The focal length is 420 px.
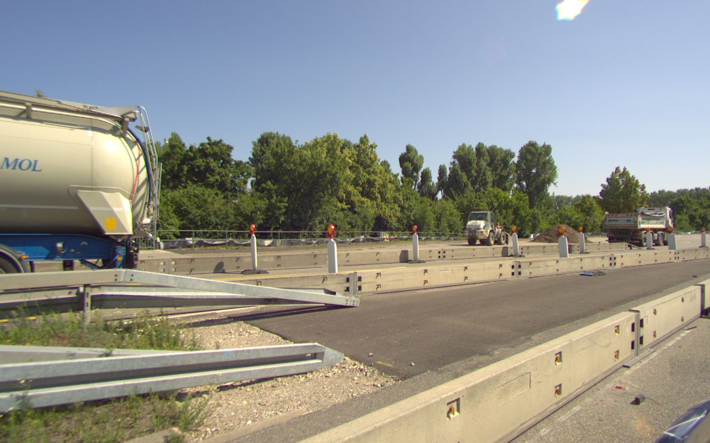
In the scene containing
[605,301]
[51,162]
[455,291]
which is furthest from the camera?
[455,291]

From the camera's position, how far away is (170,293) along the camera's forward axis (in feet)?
19.5

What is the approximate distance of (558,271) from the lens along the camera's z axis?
1394cm

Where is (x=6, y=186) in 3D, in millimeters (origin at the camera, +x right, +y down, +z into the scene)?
(-6099, -593, 7136)

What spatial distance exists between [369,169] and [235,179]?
13.9 meters

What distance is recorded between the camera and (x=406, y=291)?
10.1 metres

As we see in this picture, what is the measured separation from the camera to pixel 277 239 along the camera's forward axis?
88.3 ft

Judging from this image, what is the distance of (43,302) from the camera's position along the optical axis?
4.91m

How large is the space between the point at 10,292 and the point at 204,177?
28.3 m

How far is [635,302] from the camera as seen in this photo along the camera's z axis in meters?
8.60

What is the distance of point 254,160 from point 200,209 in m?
48.7

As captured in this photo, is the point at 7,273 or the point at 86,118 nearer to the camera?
the point at 7,273

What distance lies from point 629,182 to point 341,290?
8540cm

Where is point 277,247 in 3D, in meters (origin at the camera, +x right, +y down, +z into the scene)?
(-5.03, 1.61, 27.01)

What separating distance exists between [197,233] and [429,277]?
17.7m

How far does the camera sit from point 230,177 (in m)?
32.2

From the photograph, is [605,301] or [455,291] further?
[455,291]

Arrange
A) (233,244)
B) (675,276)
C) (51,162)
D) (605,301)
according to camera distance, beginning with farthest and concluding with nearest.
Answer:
(233,244) → (675,276) → (605,301) → (51,162)

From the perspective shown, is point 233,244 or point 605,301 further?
point 233,244

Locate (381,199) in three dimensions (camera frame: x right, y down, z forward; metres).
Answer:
(2.64, -2.06, 41.91)

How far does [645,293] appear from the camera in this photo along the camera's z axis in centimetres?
988

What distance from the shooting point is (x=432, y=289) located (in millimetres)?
10381

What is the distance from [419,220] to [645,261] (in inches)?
1182
